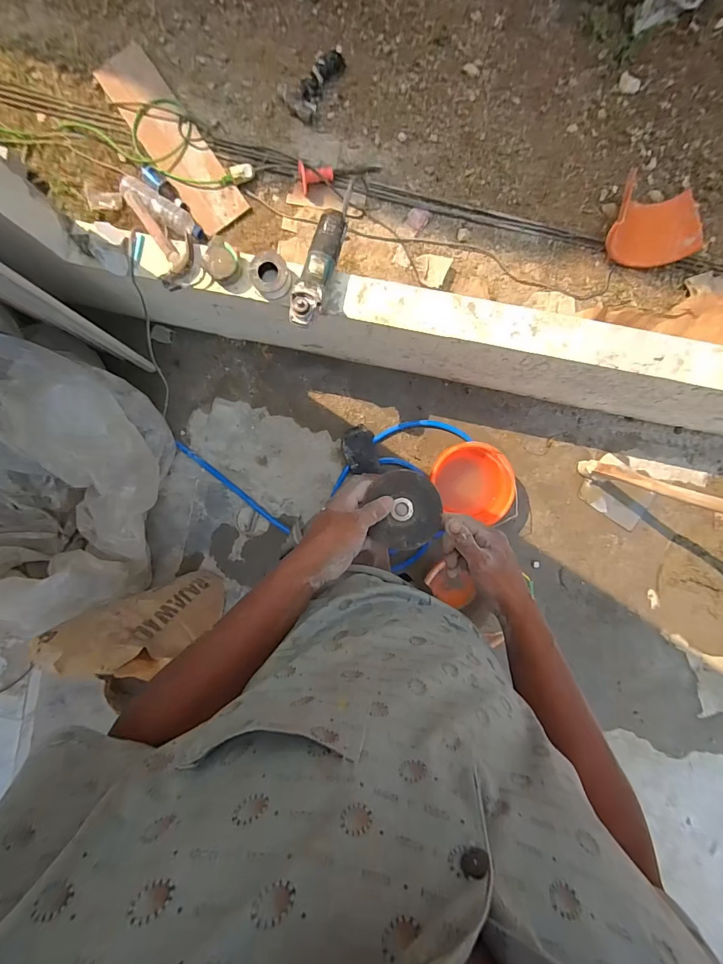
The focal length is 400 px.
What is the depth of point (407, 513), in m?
0.486
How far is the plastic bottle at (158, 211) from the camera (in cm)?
116.4
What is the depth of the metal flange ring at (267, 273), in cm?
88.1
